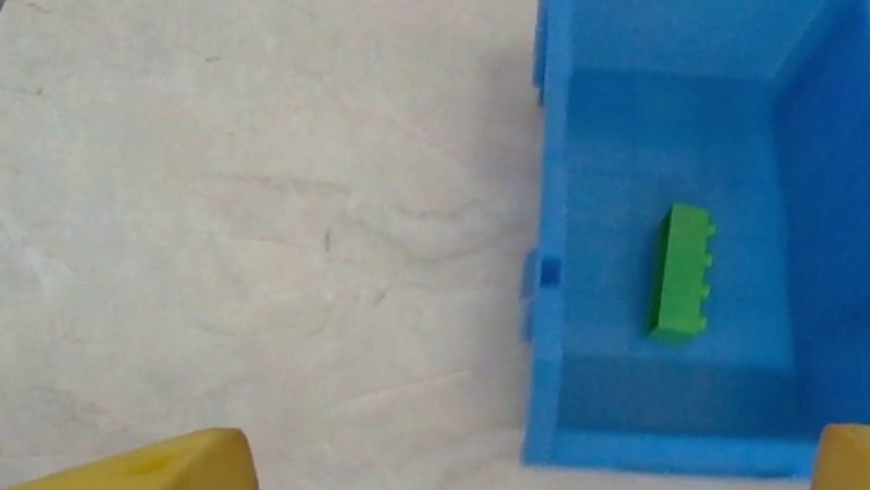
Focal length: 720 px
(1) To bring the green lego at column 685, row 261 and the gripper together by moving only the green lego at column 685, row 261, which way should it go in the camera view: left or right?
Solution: left
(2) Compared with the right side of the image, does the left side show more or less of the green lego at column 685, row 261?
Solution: less
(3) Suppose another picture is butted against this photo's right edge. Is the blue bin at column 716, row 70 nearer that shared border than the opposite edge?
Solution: yes
